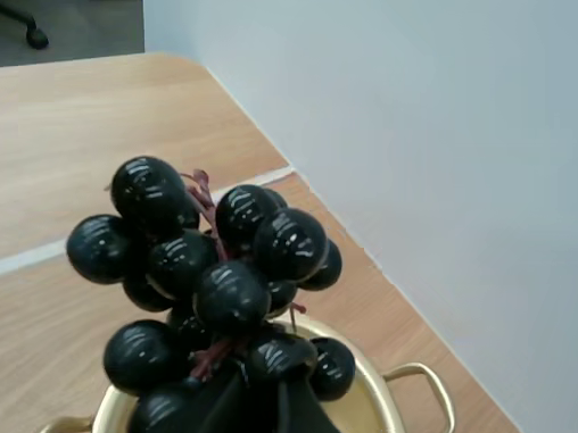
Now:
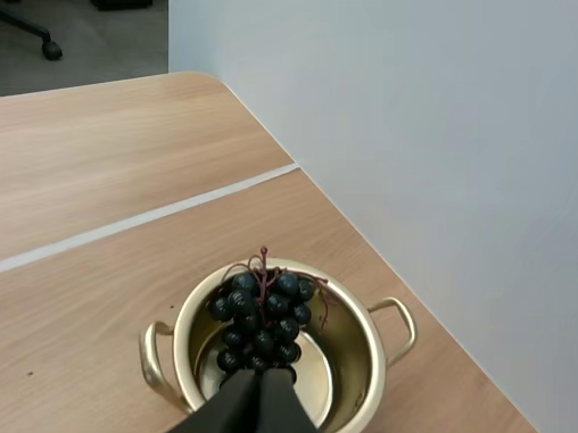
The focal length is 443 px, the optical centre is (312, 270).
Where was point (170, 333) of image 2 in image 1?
[81, 428]
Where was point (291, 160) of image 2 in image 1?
[286, 162]
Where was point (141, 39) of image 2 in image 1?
[135, 29]
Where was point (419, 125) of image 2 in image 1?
[457, 118]
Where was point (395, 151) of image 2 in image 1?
[421, 153]
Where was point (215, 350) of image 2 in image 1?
out of view
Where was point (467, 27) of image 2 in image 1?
out of view
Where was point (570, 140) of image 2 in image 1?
out of view
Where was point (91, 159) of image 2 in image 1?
[24, 160]
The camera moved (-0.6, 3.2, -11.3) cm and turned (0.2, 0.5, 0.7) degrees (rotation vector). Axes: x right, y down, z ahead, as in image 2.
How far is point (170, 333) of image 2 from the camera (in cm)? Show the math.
In image 1: (81, 428)
Lens distortion: small
With the camera's turn undone = (81, 428) rotated by (-0.2, -0.5, -0.7) degrees = (78, 433)
Parallax in y = 433 - 333 = 100 px
Pixels from centre = 433 - 270 = 163 px
Depth = (focal length * move down - pixels from centre * move ahead) / parallax = (443 * 3.2 - 163 * (-11.3)) / 100 = (1417.6 - (-1841.9)) / 100 = 3259.5 / 100 = 32.6 cm
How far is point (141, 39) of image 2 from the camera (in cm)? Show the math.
In image 1: (135, 29)
Lens distortion: small
With the camera's turn undone = (135, 29) rotated by (-0.2, -0.5, -0.7) degrees = (128, 32)
Parallax in x = 128 - 141 = -13 px
Pixels from centre = 128 - 312 = -184 px
Depth = (focal length * move right - pixels from centre * move ahead) / parallax = (443 * (-0.6) - (-184) * (-11.3)) / (-13) = (-265.8 - 2079.2) / (-13) = -2345 / (-13) = 180.4 cm
